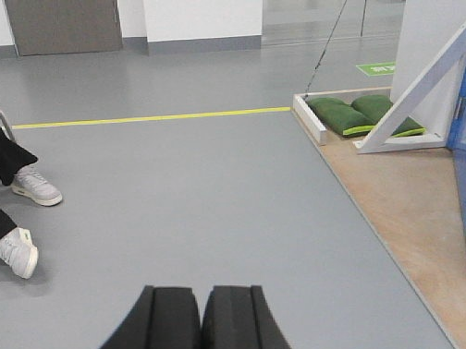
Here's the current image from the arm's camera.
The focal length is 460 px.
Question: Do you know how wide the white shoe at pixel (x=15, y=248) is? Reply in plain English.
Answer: The real width of the white shoe at pixel (x=15, y=248) is roughly 11 centimeters.

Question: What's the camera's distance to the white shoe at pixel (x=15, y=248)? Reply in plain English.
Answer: Relative to the camera, the white shoe at pixel (x=15, y=248) sits at a depth of 148 centimeters.

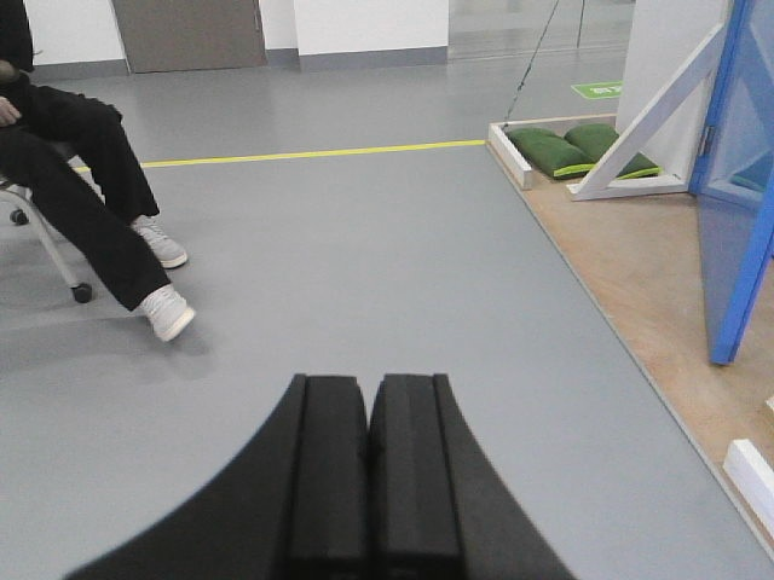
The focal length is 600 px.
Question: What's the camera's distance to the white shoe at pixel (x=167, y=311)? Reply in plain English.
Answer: Relative to the camera, the white shoe at pixel (x=167, y=311) sits at a depth of 150 centimeters.

